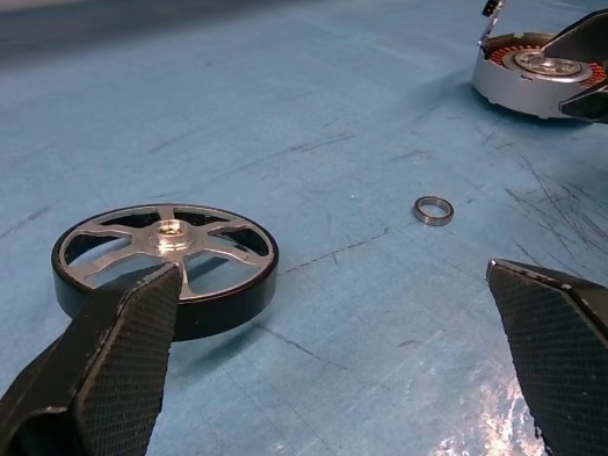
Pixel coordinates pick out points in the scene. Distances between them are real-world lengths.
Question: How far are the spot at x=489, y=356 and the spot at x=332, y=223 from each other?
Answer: They're about 9.7 centimetres apart.

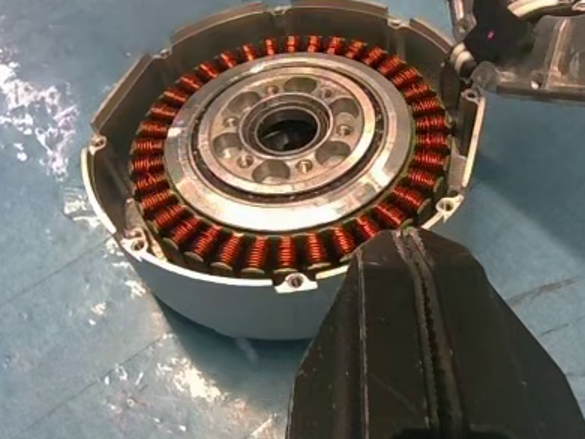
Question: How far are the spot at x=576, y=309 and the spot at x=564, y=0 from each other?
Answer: They're about 7.2 centimetres apart.

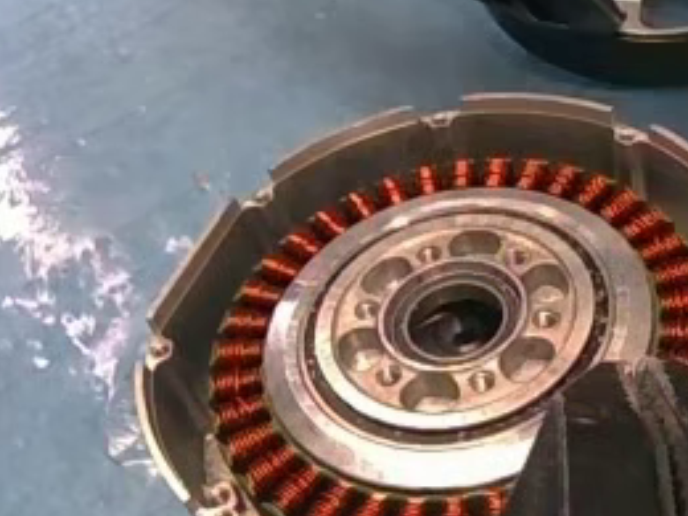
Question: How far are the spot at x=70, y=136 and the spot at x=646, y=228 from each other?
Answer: They're about 16.0 centimetres apart.

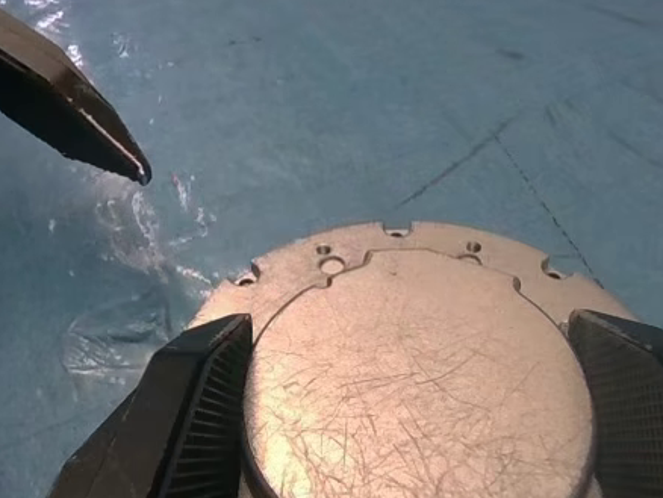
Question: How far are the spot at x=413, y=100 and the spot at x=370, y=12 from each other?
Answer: They're about 7.9 centimetres apart.

